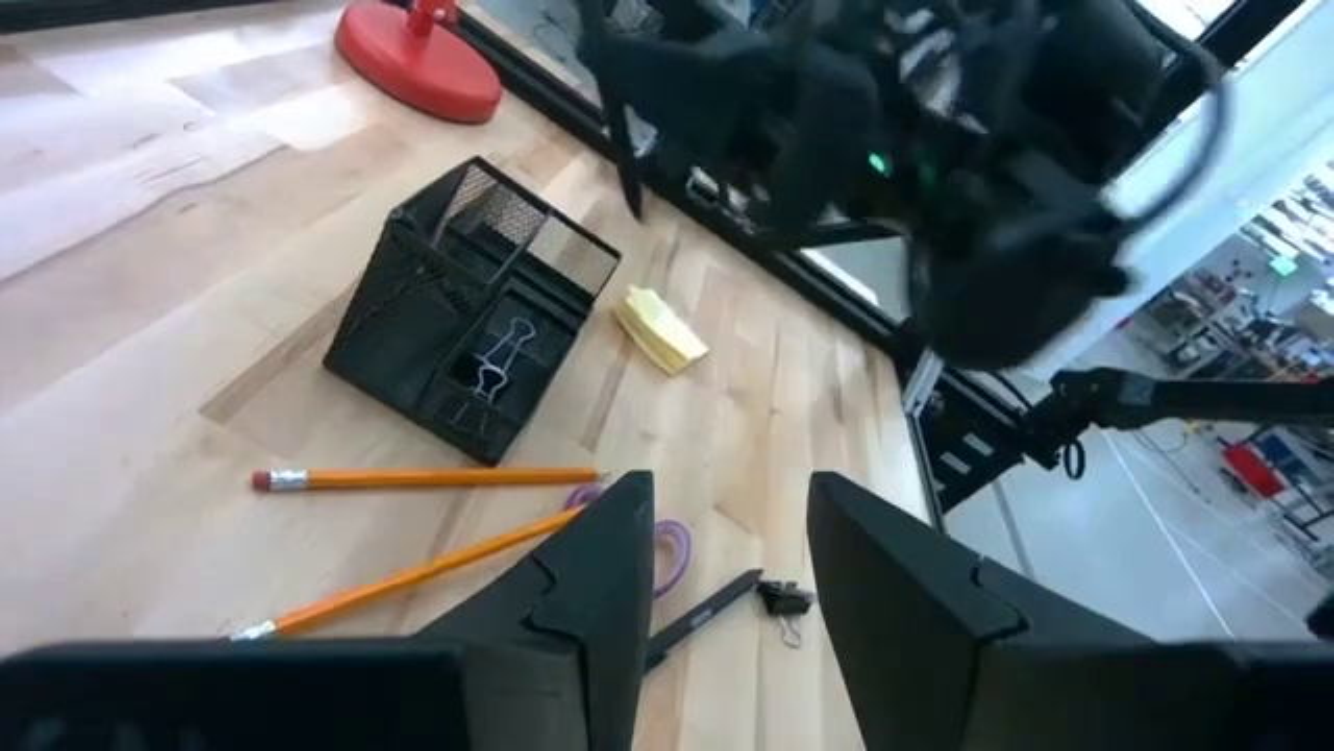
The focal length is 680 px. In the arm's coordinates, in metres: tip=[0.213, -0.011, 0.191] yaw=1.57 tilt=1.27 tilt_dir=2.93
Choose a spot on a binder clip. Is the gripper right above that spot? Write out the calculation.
Binder clip: pixel (495, 376)
Spot straight below the gripper: below the image
Error right in the image ~ -0.008 m
Error up in the image ~ 0.208 m
Image right, in the arm's axes = (cos(yaw), sin(yaw)) = (cos(1.57), sin(1.57)) = (0.001, 1.000)
Image up, in the arm's axes = (-sin(yaw), cos(yaw)) = (-1.000, 0.001)
Move = error right * image right + error up * image up = -0.008 * (0.001, 1.000) + 0.208 * (-1.000, 0.001) = (-0.208, -0.008) m
Target = tip + move = (0.213, -0.011) + (-0.208, -0.008) = (0.005, -0.019) m
Length of the move = sqrt((-0.208)**2 + (-0.008)**2) = 0.208 m
Lined up (within 0.02 m)? 0.208 >= 0.02, so no
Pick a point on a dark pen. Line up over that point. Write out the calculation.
Dark pen: pixel (709, 612)
Spot straight below the gripper: below the image
Error right in the image ~ 0.128 m
Error up in the image ~ 0.111 m
Image right, in the arm's axes = (cos(yaw), sin(yaw)) = (cos(1.57), sin(1.57)) = (0.001, 1.000)
Image up, in the arm's axes = (-sin(yaw), cos(yaw)) = (-1.000, 0.001)
Move = error right * image right + error up * image up = 0.128 * (0.001, 1.000) + 0.111 * (-1.000, 0.001) = (-0.111, 0.128) m
Target = tip + move = (0.213, -0.011) + (-0.111, 0.128) = (0.102, 0.117) m
Length of the move = sqrt((-0.111)**2 + 0.128**2) = 0.169 m
Lined up to begin with (within 0.02 m)? 0.169 >= 0.02, so no
